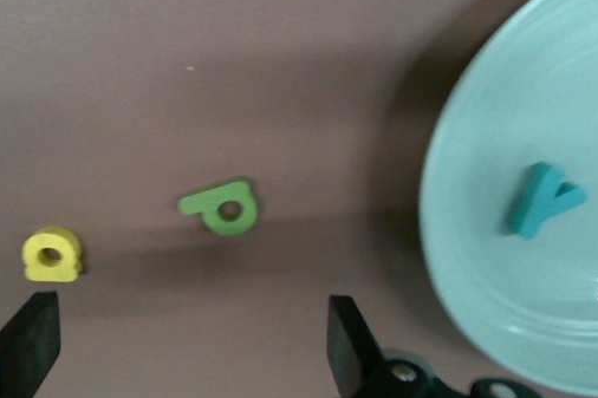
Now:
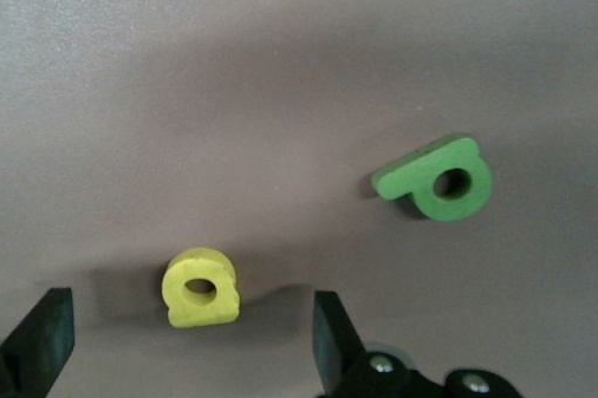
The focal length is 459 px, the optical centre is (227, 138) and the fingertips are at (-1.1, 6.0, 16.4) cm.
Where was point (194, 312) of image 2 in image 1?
[43, 271]
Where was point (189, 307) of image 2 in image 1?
[40, 267]
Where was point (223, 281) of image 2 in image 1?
[67, 253]
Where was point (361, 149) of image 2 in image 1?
[175, 176]
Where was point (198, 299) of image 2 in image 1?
[48, 262]
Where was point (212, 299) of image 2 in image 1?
[57, 264]
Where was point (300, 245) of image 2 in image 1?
[128, 235]
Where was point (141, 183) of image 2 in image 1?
[21, 175]
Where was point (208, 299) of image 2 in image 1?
[55, 263]
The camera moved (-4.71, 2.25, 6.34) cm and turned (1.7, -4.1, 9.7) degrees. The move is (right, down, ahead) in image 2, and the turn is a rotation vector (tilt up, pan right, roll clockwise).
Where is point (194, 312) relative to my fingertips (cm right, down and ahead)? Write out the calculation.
In image 1: (43, 271)
Lens distortion: small
With the camera's turn undone = (43, 271) rotated by (-1.7, 4.1, -9.7) degrees = (104, 309)
Disparity in x = 104 - 194 = -90 px
Pixels from centre = 104 - 227 = -123 px
Depth = (focal length * move right - pixels from centre * move ahead) / disparity = (459 * (-4.71) - (-123) * 6.34) / (-90) = (-2161.89 - (-779.82)) / (-90) = -1382.07 / (-90) = 15.4 cm
Right of the camera = (x - centre x) * depth / focal length = (194 - 227) * 15.4 / 459 = -1.1 cm
Down from the camera = (y - centre y) * depth / focal length = (312 - 138) * 15.4 / 459 = 5.8 cm
Offset = (right, down, depth) - fingertips = (-1.1, 5.8, 15.4) - (-1.1, 6.0, 16.4) = (0.0, -0.2, -1.0) cm
Between the fingers? yes
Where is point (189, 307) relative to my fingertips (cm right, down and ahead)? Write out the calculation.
In image 1: (40, 267)
Lens distortion: small
With the camera's turn undone = (40, 267) rotated by (-1.7, 4.1, -9.7) degrees = (100, 305)
Disparity in x = 100 - 189 = -89 px
Pixels from centre = 100 - 227 = -127 px
Depth = (focal length * move right - pixels from centre * move ahead) / disparity = (459 * (-4.71) - (-127) * 6.34) / (-89) = (-2161.89 - (-805.18)) / (-89) = -1356.71 / (-89) = 15.2 cm
Right of the camera = (x - centre x) * depth / focal length = (189 - 227) * 15.2 / 459 = -1.3 cm
Down from the camera = (y - centre y) * depth / focal length = (307 - 138) * 15.2 / 459 = 5.6 cm
Offset = (right, down, depth) - fingertips = (-1.3, 5.6, 15.2) - (-1.1, 6.0, 16.4) = (-0.2, -0.4, -1.2) cm
Between the fingers? yes
